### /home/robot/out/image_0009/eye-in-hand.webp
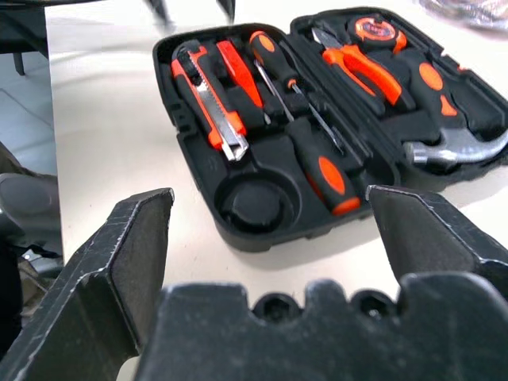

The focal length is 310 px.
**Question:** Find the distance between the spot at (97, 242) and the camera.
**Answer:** approx. 6.3 centimeters

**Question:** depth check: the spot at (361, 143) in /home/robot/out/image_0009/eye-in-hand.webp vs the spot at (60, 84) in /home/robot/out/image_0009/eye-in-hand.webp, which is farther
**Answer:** the spot at (60, 84) in /home/robot/out/image_0009/eye-in-hand.webp

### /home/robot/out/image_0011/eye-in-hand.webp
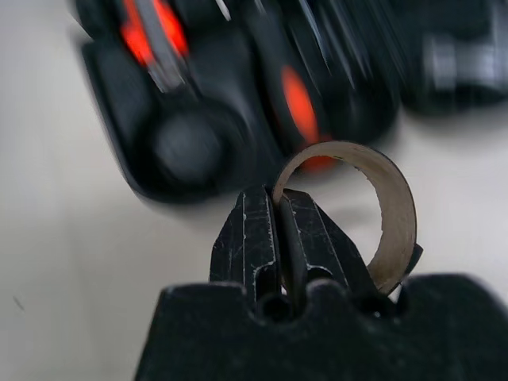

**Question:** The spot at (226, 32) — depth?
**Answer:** approx. 16.9 centimeters

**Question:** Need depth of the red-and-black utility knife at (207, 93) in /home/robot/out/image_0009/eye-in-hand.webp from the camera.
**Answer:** approx. 27.1 centimeters

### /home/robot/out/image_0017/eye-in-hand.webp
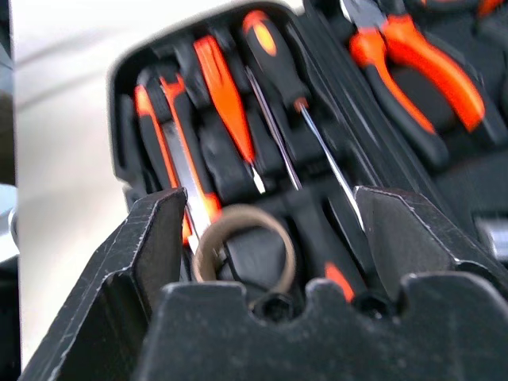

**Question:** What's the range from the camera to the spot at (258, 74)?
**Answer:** approx. 21.0 centimeters

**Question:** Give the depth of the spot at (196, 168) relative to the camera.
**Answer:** approx. 18.2 centimeters

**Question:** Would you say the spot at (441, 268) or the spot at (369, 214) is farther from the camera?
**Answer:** the spot at (369, 214)

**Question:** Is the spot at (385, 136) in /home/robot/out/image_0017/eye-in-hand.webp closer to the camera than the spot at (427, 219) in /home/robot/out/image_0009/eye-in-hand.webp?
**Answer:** no

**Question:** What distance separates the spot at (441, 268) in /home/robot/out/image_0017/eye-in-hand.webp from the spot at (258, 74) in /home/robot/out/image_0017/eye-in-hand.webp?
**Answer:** approx. 17.7 centimeters

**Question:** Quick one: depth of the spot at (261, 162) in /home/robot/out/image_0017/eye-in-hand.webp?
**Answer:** approx. 18.1 centimeters

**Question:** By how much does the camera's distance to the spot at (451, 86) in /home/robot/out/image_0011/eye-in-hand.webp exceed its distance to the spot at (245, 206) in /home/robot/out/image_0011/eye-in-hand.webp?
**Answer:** approx. 8.0 centimeters

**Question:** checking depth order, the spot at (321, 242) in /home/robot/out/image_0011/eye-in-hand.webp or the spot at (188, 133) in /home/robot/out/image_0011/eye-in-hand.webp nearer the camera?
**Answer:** the spot at (321, 242) in /home/robot/out/image_0011/eye-in-hand.webp

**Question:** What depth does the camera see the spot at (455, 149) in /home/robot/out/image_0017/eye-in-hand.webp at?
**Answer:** approx. 17.1 centimeters

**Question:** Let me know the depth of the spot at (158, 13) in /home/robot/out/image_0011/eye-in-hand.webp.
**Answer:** approx. 16.4 centimeters

